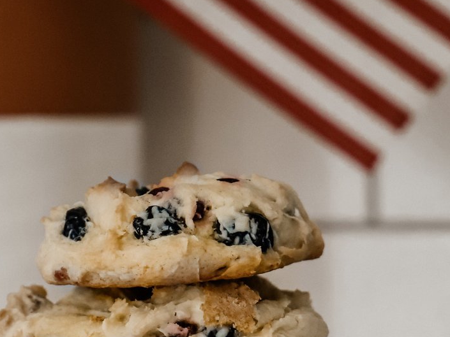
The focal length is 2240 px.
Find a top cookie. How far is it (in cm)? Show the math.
Pixel: (177, 231)
Edge pixels: (41, 246), (309, 221)
Size in the image = √((309 - 41)² + (246 - 221)²) = 269 px
True size ≈ 5.9 cm
Depth = focal length × true size / size in the image = 2240 × 5.9 / 269 = 49.1 cm
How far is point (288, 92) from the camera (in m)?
0.73
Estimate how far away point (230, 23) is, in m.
0.73
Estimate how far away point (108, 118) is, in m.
0.73
